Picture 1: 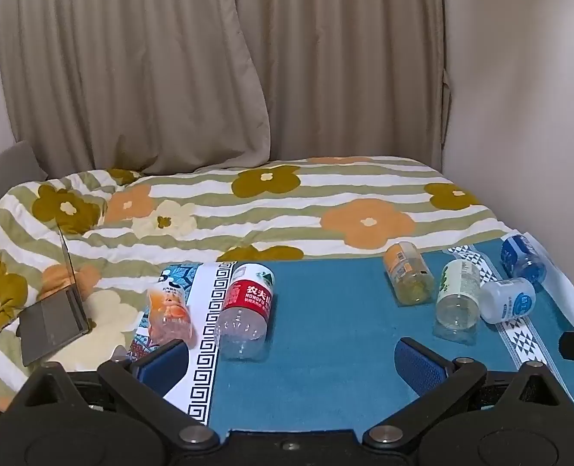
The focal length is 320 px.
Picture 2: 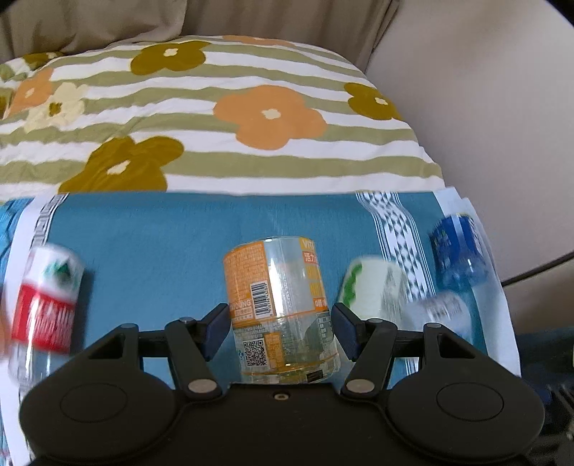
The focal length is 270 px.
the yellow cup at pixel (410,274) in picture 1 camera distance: 16 inches
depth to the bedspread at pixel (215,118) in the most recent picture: 23 inches
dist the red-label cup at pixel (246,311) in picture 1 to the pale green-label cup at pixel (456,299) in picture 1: 10 inches
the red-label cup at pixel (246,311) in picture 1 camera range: 14 inches
